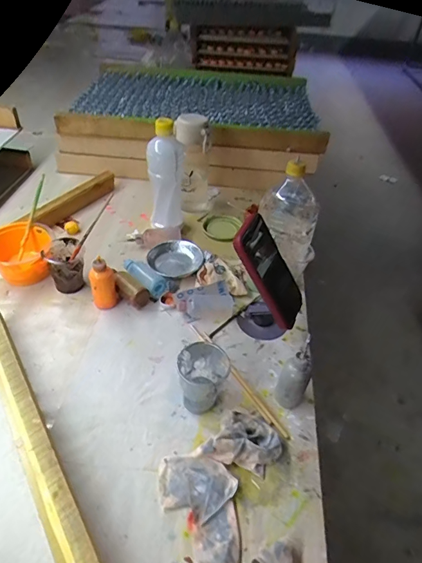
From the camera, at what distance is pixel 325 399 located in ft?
5.28

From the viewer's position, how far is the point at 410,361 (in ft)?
5.75

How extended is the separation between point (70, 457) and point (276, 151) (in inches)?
27.45

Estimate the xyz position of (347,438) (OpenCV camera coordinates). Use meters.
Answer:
(0.496, 0.571, 1.460)

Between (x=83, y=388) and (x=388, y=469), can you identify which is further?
(x=388, y=469)

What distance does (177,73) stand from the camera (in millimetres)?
1109

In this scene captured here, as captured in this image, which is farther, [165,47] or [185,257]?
[165,47]

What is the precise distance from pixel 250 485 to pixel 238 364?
0.557 ft

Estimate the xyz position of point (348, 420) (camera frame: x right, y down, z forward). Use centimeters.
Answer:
(52.6, 53.1, 153.9)

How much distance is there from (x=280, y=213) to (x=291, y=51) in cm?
104.2

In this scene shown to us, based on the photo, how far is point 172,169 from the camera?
0.70 metres

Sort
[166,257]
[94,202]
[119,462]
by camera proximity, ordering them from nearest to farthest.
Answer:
[119,462] < [166,257] < [94,202]

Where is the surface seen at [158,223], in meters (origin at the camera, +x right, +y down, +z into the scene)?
(-0.102, -0.112, 0.785)

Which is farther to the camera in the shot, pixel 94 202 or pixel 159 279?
pixel 94 202

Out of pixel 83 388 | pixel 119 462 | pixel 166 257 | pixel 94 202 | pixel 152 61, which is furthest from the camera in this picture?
pixel 152 61

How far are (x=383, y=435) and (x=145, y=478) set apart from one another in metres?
1.30

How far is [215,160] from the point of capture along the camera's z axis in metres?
0.94

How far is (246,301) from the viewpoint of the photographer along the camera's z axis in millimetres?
682

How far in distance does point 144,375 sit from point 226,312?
6.55 inches

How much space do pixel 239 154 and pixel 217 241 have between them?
0.770 ft

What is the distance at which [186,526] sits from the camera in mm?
426

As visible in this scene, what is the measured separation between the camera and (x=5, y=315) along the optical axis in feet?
2.05

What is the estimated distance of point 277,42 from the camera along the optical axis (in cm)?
141.3
